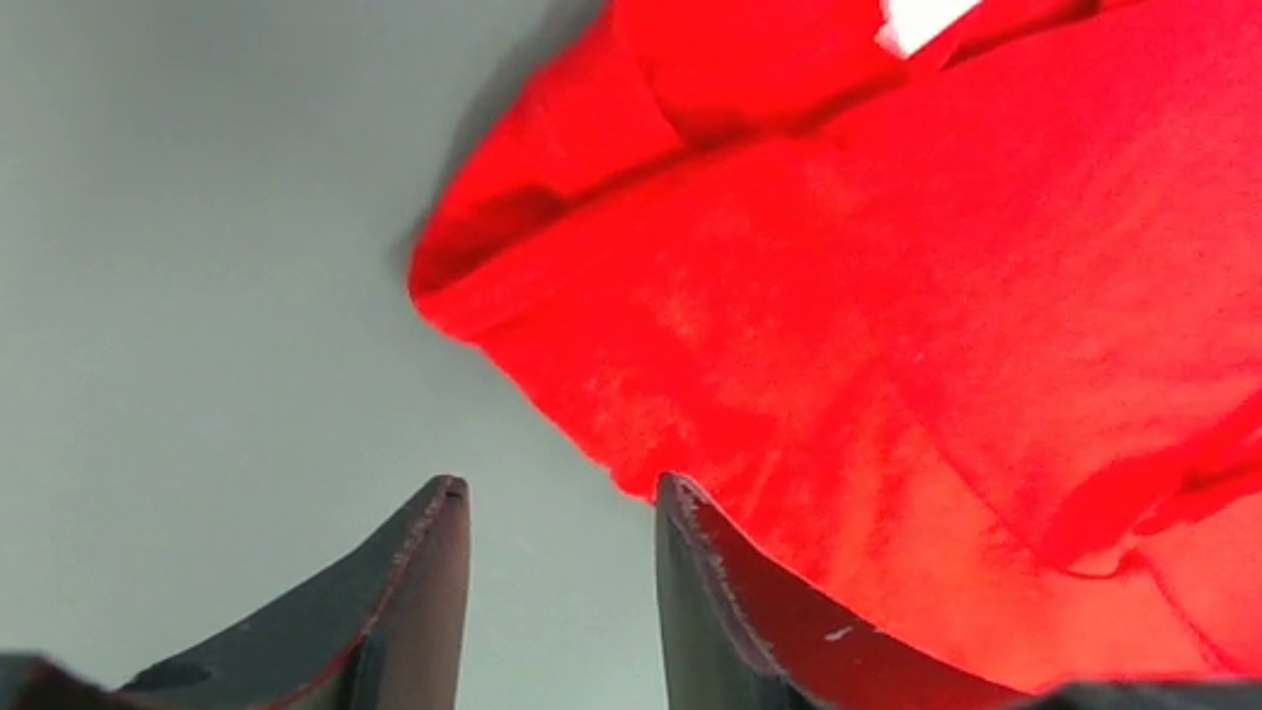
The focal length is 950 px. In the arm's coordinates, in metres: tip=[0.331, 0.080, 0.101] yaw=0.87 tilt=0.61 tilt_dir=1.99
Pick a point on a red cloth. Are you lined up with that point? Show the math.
Red cloth: pixel (962, 311)
Spot straight below the gripper: (460, 345)
Error right in the image ≈ 0.133 m
Error up in the image ≈ 0.001 m
Image right, in the arm's axes = (cos(yaw), sin(yaw)) = (cos(0.87), sin(0.87)) = (0.645, 0.764)
Image up, in the arm's axes = (-sin(yaw), cos(yaw)) = (-0.764, 0.645)
Move = error right · image right + error up · image up = 0.133 · (0.645, 0.764) + 0.001 · (-0.764, 0.645) = (0.085, 0.102) m
Goal = tip + move = (0.331, 0.080) + (0.085, 0.102) = (0.416, 0.182) m
Length of the move = √(0.085² + 0.102²) = 0.133 m
Lined up (within 0.02 m)? 0.133 ≥ 0.02, so no
